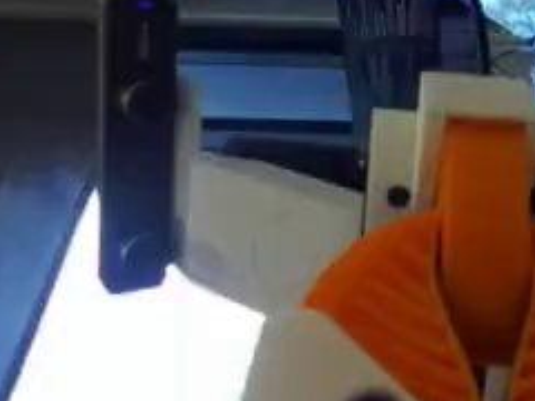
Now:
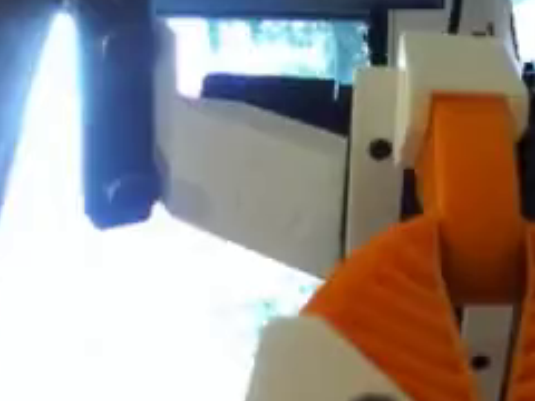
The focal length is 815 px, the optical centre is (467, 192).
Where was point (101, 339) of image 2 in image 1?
out of view
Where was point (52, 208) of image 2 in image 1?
[83, 338]
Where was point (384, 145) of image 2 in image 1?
[402, 192]
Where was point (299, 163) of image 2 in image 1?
[316, 216]
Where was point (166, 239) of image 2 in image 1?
[193, 373]
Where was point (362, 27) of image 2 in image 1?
hidden
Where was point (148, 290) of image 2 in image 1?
out of view
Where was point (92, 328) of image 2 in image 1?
out of view
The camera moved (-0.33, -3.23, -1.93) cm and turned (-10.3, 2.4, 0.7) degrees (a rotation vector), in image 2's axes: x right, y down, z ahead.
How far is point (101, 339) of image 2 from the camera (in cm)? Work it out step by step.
In image 1: out of view, so can't triangulate
Depth by eye: about 241.0 cm
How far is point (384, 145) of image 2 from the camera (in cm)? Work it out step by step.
In image 1: (402, 192)
Lens distortion: small
With the camera's turn undone = (402, 192) rotated by (10.3, -2.4, -0.7) degrees = (365, 45)
Parallax in y = 45 - 145 = -100 px
Pixels from centre = 45 - 192 = -147 px
Depth = (focal length * move down - pixels from centre * move ahead) / parallax = (815 * (-3.23) - (-147) * (-1.93)) / (-100) = (-2632.45 - 283.71) / (-100) = -2916.16 / (-100) = 29.2 cm
